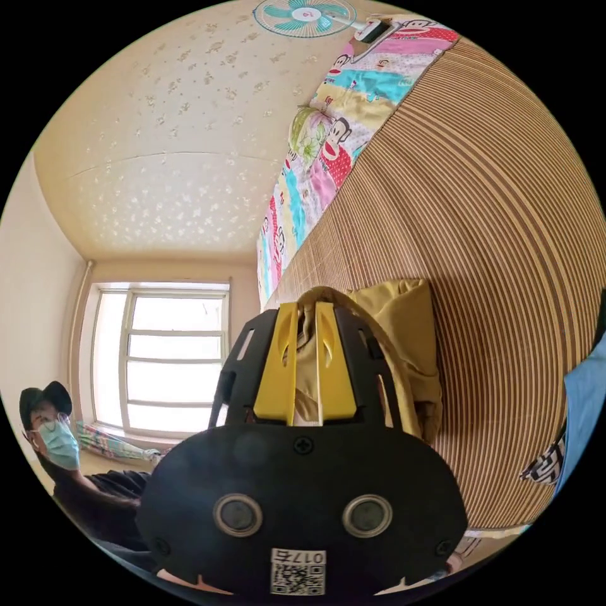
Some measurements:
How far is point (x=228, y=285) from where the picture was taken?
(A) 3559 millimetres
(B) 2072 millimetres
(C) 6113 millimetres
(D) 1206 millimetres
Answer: B
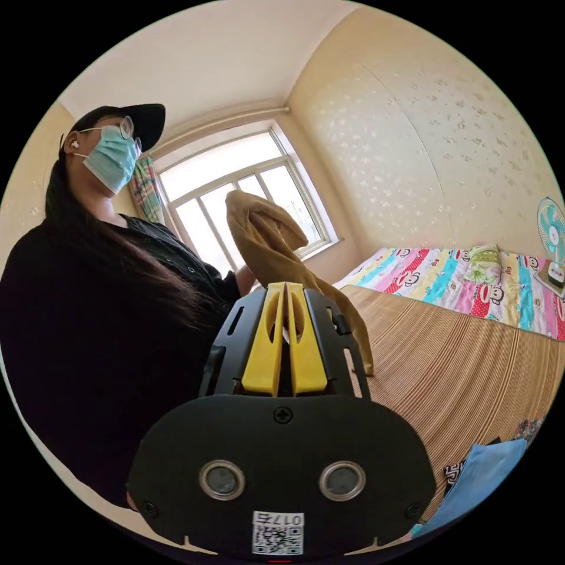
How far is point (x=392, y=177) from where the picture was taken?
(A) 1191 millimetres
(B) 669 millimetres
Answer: A
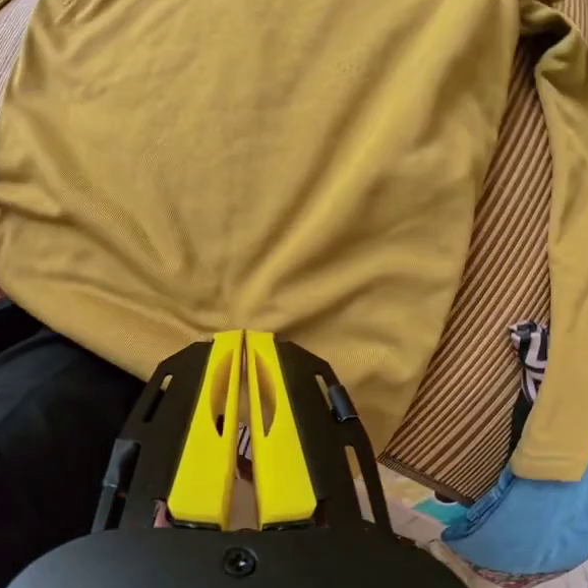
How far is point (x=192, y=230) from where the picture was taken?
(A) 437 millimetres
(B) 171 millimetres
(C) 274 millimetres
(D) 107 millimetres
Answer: B
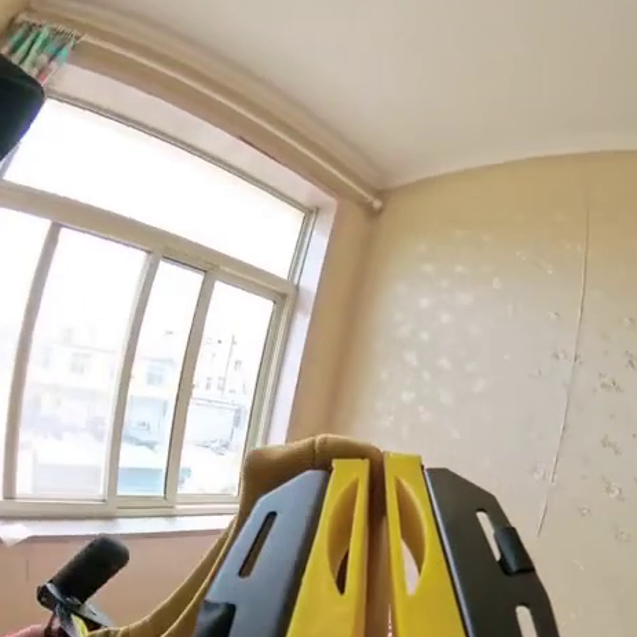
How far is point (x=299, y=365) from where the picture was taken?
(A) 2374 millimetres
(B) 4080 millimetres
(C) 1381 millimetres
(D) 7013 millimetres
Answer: A
